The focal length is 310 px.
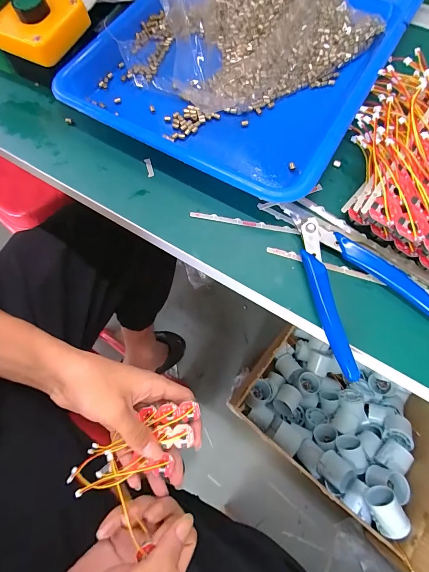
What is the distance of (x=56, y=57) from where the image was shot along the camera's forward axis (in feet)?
0.819

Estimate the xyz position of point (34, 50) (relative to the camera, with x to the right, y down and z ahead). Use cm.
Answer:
(-15.7, -20.5, 24.2)

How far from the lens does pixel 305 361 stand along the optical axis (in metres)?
0.875

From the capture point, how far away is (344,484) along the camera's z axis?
0.671m

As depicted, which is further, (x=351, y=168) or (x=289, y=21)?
(x=289, y=21)

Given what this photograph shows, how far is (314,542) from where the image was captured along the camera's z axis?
32.19 inches

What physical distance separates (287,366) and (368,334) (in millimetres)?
676

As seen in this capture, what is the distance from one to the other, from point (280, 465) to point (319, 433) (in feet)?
0.521

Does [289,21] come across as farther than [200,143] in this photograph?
Yes

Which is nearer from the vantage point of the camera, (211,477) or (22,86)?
(22,86)

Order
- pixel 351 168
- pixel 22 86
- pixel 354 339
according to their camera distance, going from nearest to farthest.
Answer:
pixel 354 339 < pixel 351 168 < pixel 22 86

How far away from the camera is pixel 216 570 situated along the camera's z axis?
33.6 cm

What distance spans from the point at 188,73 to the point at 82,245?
0.248 meters

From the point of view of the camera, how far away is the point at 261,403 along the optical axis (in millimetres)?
797

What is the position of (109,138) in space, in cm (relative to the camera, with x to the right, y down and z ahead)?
(-9.6, -13.5, 26.4)

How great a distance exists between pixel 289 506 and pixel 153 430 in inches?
28.13

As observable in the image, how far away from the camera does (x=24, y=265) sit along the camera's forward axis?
0.393 m

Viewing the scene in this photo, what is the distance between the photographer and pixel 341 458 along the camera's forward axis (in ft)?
2.273

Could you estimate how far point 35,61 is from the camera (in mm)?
252

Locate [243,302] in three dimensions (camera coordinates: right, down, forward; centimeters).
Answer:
(8.1, 4.2, 89.8)

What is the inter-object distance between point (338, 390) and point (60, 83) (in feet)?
2.799

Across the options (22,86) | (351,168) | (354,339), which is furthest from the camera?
(22,86)

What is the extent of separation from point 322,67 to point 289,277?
0.216 meters
